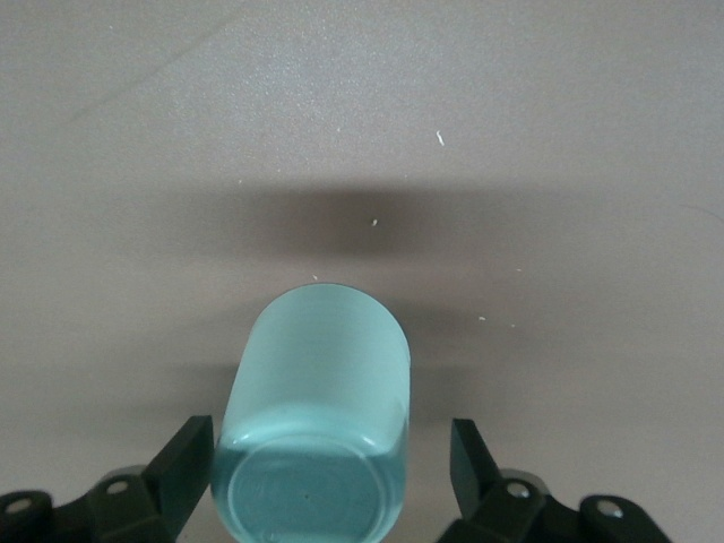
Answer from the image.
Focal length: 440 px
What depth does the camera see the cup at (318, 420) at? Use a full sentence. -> The camera depth at the cup at (318, 420) is 113 millimeters.
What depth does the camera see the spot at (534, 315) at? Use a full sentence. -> The camera depth at the spot at (534, 315) is 194 millimeters.
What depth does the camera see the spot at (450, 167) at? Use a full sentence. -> The camera depth at the spot at (450, 167) is 177 millimeters.
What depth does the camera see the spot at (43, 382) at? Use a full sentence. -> The camera depth at the spot at (43, 382) is 201 millimeters.
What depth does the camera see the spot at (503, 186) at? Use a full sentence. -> The camera depth at the spot at (503, 186) is 179 millimeters.
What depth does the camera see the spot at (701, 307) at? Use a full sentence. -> The camera depth at the spot at (701, 307) is 194 millimeters.
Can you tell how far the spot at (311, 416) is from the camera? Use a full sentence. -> Seen from the camera, the spot at (311, 416) lies at a depth of 114 millimeters.
